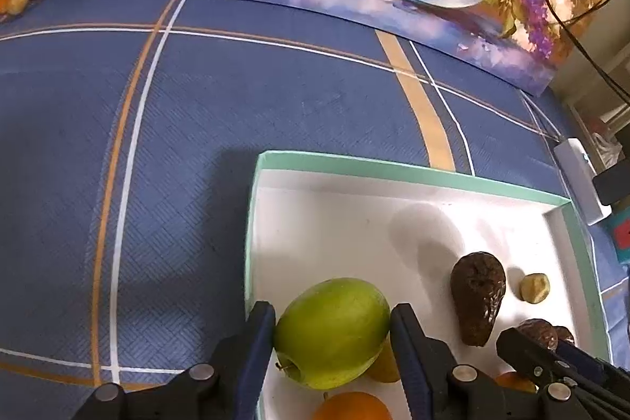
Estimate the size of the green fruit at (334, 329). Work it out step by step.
True size ≈ 4.6 cm
Edge pixels: (288, 376), (376, 288)
Apparent size = √((376 - 288)² + (376 - 288)²) = 124 px
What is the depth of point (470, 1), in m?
0.27
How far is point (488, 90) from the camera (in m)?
0.34
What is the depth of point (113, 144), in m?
0.15
